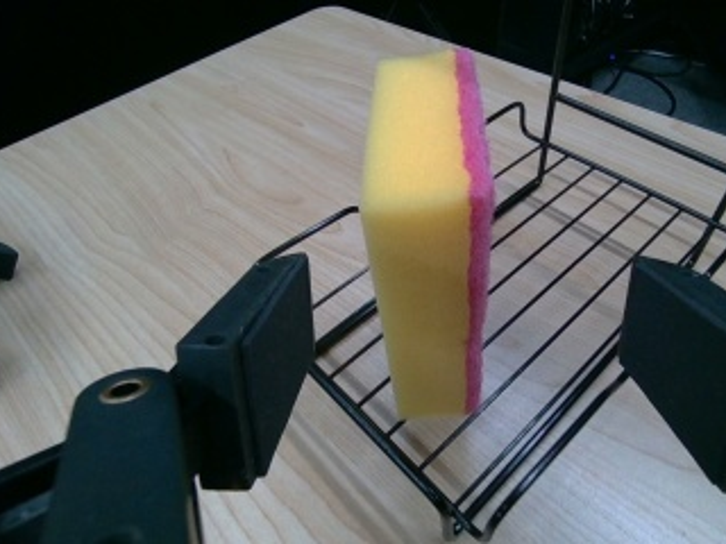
> From the image, estimate how long the sponge really is. (Unit: cm)
11.8
> the sponge, width
(Unit: cm)
2.8
> Find the distance between the sponge and the camera. (Unit: cm)
10.5
